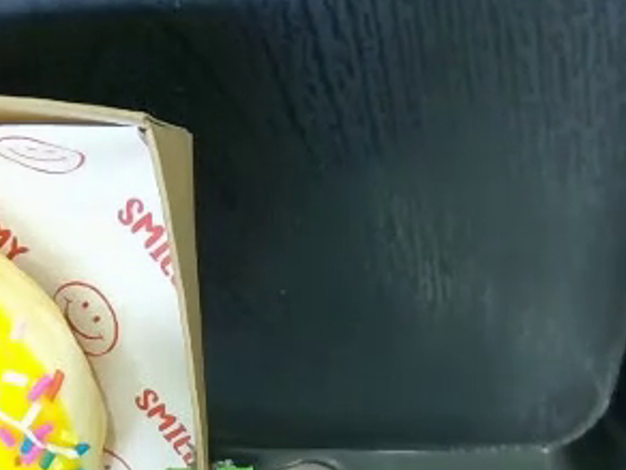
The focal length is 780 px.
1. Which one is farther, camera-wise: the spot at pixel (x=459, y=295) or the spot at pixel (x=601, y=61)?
The spot at pixel (x=459, y=295)
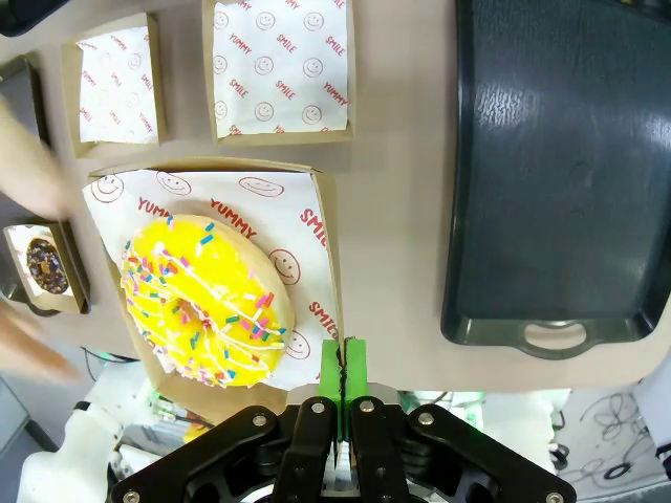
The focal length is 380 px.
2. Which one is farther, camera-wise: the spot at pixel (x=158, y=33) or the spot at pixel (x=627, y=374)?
The spot at pixel (x=627, y=374)
